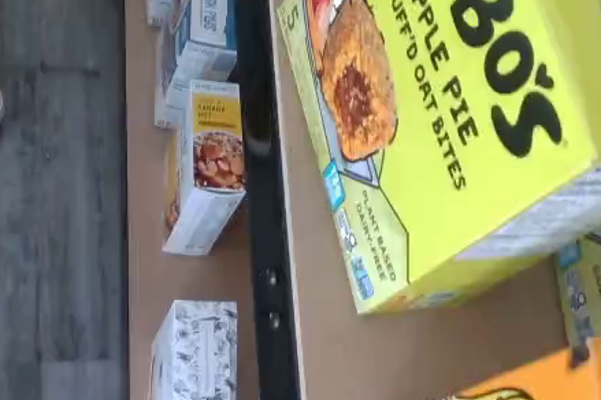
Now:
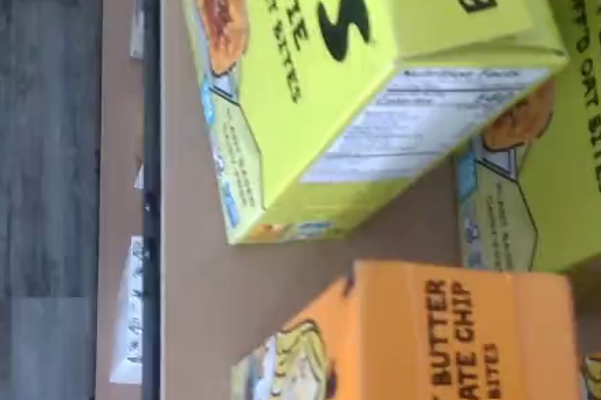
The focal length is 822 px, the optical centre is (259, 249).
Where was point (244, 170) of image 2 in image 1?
[383, 247]
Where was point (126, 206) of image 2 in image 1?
[156, 269]
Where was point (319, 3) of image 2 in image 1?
[495, 106]
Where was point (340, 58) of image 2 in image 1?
[520, 154]
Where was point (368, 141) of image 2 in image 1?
[532, 224]
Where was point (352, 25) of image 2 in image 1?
[538, 127]
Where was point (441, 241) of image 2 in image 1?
[544, 308]
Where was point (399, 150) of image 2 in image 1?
[552, 230]
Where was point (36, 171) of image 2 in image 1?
[63, 237]
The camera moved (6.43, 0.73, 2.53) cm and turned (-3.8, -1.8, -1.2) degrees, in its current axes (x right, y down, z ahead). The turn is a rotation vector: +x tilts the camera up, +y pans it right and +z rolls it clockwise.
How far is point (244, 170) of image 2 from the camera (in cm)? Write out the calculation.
In image 1: (383, 247)
Lens distortion: small
Without the rotation = (383, 247) rotated by (3.8, 1.8, 1.2) degrees = (410, 195)
Parallax in x = 410 − 244 = 166 px
Pixels from centre = 410 − 259 = 151 px
Depth = (focal length × move right − pixels from centre × move ahead) ÷ parallax = (822 × 6.43 − 151 × 2.53) ÷ 166 = (5285.46 − 382.03) ÷ 166 = 4903.43 ÷ 166 = 29.5 cm
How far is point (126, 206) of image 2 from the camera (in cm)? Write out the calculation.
In image 1: (156, 269)
Lens distortion: small
Without the rotation = (156, 269) rotated by (3.8, 1.8, 1.2) degrees = (182, 213)
Parallax in x = 182 − 126 = 56 px
Pixels from centre = 182 − 259 = -77 px
Depth = (focal length × move right − pixels from centre × move ahead) ÷ parallax = (822 × 6.43 − (-77) × 2.53) ÷ 56 = (5285.46 − (-194.81)) ÷ 56 = 5480.27 ÷ 56 = 97.9 cm
